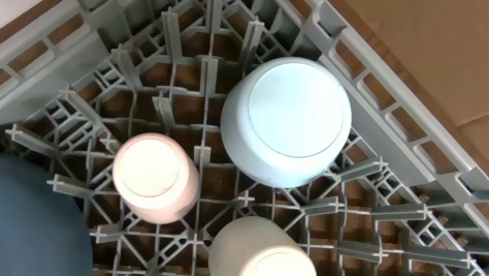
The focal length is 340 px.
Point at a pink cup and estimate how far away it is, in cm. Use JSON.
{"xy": [155, 172], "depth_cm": 24.8}
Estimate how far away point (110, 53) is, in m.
0.35
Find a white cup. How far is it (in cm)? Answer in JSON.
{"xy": [260, 266], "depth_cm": 22.7}
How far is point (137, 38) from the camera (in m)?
0.35
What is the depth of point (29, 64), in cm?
29.5
